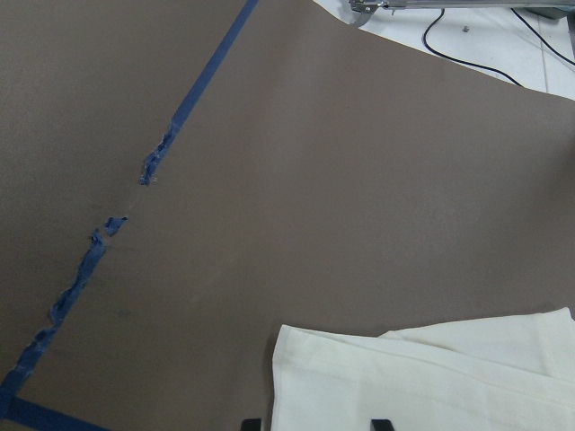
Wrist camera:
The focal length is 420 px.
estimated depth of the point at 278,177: 0.306 metres
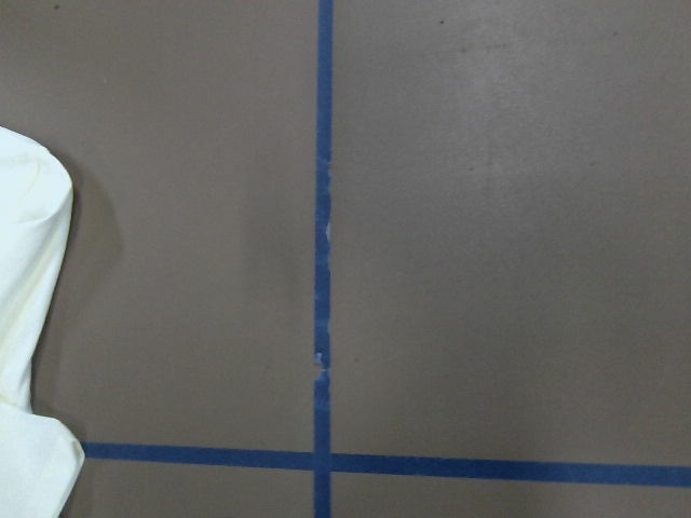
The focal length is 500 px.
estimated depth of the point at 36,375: 0.336 metres
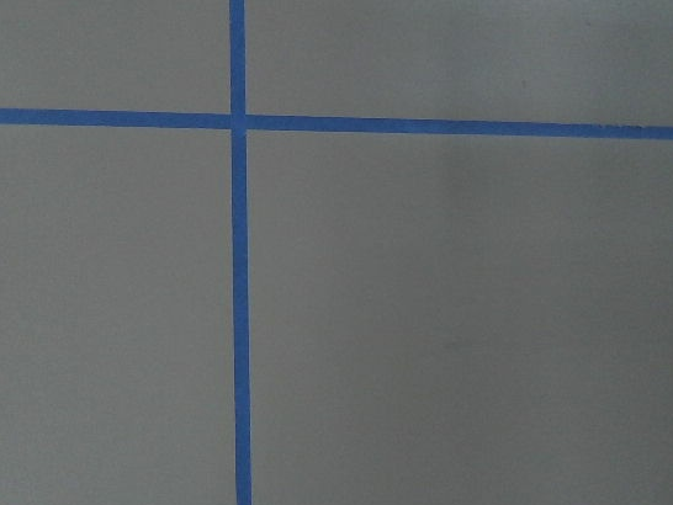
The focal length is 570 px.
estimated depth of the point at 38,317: 0.373 metres
